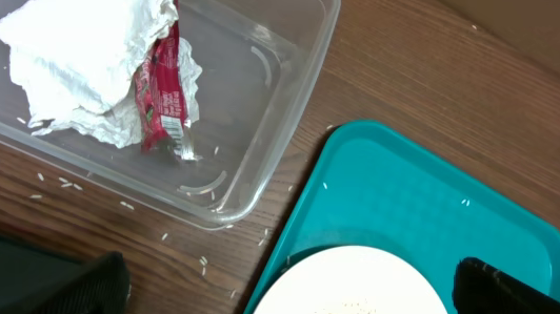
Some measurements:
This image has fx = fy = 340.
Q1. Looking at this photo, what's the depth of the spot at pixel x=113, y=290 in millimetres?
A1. ~90 millimeters.

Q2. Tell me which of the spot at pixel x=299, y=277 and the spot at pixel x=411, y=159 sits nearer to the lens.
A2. The spot at pixel x=299, y=277.

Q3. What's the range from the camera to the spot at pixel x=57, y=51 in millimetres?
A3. ~242 millimeters.

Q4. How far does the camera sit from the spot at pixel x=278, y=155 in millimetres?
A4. ~302 millimeters.

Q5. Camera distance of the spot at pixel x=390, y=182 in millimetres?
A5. ~329 millimeters.

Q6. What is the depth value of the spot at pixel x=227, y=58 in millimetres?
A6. ~314 millimeters.

